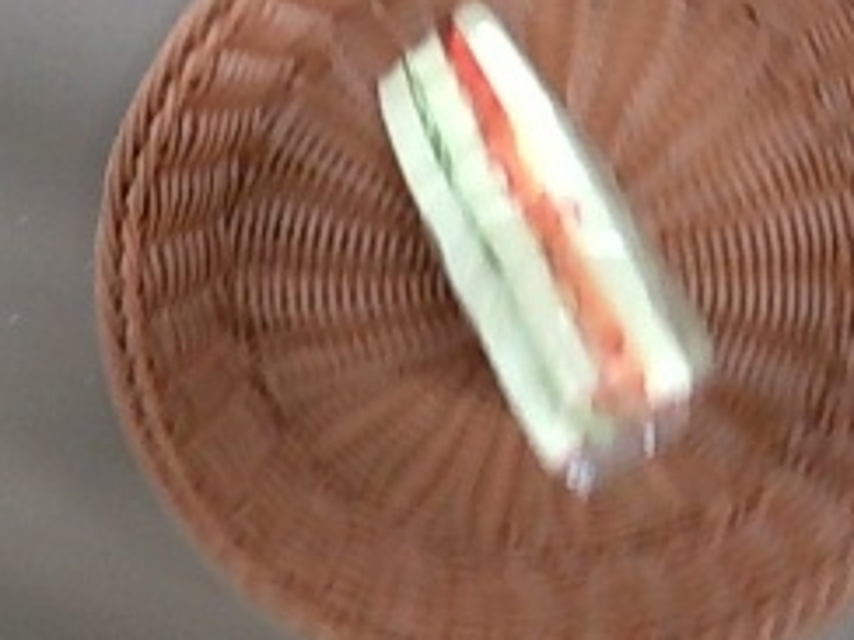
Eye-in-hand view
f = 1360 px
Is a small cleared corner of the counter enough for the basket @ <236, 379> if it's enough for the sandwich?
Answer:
no
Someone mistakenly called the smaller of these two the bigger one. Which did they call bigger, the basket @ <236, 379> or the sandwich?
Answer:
the sandwich
